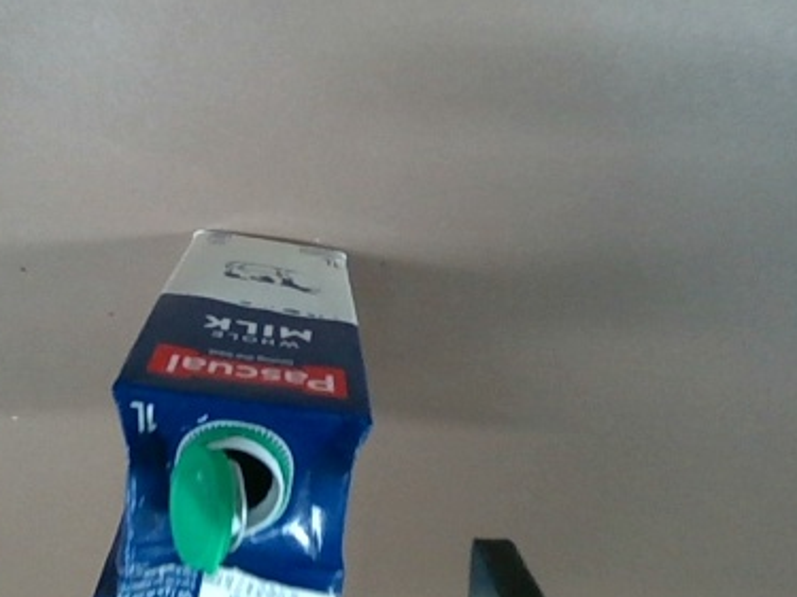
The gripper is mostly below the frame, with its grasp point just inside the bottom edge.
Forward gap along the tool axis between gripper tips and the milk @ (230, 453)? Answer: 5.6 cm
